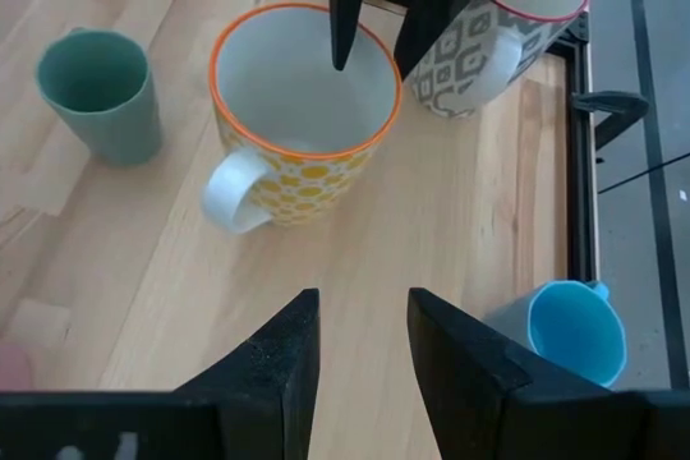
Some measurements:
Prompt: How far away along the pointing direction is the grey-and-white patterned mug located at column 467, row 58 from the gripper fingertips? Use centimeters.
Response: 19.3

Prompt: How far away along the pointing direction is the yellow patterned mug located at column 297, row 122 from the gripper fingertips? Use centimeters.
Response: 15.2

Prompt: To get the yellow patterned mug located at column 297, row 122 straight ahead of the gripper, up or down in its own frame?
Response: up

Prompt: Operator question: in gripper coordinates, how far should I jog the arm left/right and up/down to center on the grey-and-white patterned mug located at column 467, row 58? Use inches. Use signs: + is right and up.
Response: +3.0, +2.6

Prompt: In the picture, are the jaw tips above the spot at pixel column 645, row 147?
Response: no

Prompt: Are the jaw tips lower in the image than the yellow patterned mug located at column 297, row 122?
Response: yes

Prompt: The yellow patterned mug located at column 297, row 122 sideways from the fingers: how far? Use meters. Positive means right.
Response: -0.030

